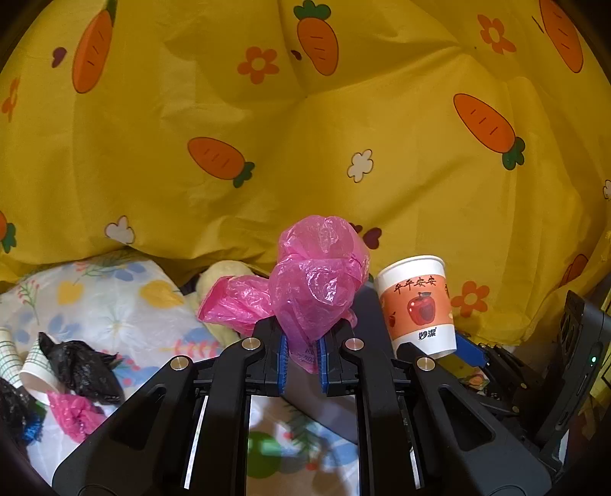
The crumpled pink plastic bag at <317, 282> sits 8.0 cm from the camera.
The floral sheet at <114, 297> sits 26.8 cm from the camera.
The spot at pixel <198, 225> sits 47.9 cm from the camera.
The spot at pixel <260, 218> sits 57.5 cm from the camera.
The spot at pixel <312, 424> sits 20.0 cm from the camera.
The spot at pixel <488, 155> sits 28.7 cm from the camera.
